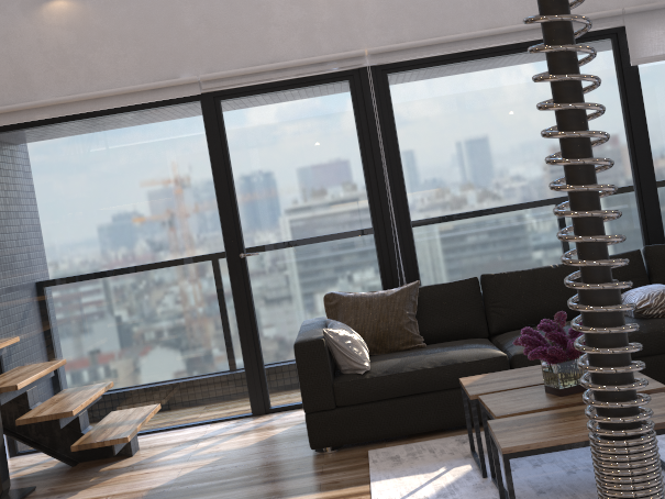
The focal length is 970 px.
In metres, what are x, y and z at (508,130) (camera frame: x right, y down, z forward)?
(1.11, -0.75, 6.10)

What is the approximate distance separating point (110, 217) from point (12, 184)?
2.10ft

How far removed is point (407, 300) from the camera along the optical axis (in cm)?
547

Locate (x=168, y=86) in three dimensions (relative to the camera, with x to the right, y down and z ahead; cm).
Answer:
(-100, -100, 601)

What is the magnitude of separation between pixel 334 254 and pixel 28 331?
77.8 inches

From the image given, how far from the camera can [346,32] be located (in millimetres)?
6010

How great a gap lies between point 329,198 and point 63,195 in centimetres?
166

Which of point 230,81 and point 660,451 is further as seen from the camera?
point 230,81

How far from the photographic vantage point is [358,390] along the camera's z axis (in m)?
4.87

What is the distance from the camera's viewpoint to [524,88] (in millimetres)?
6090

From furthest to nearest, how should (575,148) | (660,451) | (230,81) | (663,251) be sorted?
1. (230,81)
2. (663,251)
3. (660,451)
4. (575,148)

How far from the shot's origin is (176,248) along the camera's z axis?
616cm

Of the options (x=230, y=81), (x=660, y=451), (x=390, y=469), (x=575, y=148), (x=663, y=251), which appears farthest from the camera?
(x=230, y=81)

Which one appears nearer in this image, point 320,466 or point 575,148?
point 575,148

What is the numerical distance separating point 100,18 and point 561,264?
3.17 meters

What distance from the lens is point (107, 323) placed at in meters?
6.19

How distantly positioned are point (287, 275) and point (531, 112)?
72.9 inches

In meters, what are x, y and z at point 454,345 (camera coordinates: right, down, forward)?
(0.66, 0.52, 5.27)

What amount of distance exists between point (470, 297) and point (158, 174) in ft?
6.89

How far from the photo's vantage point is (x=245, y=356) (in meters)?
6.16

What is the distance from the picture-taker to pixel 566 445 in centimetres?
312

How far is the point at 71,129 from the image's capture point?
6.14 metres

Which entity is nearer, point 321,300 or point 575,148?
point 575,148
